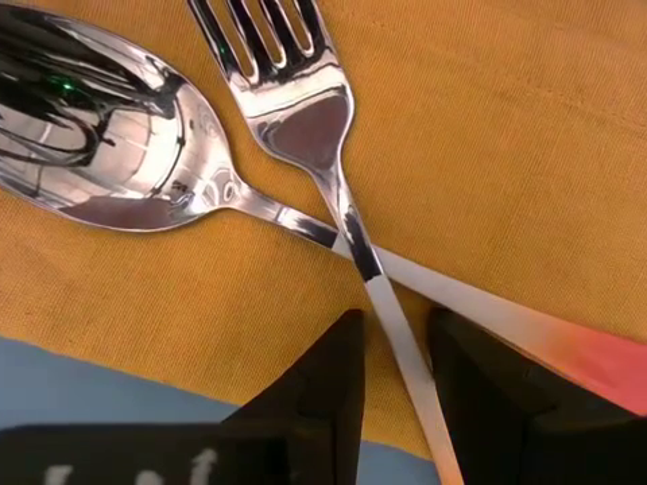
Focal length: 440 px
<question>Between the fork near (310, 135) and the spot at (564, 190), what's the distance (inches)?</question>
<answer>2.5in</answer>
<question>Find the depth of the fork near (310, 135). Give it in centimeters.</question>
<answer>10.2cm</answer>
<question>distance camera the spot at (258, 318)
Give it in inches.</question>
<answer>4.3in</answer>
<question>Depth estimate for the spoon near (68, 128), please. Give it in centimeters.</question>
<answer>10.0cm</answer>
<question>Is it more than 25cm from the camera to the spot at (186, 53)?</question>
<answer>no</answer>
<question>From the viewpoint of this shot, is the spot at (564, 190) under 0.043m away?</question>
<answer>no</answer>
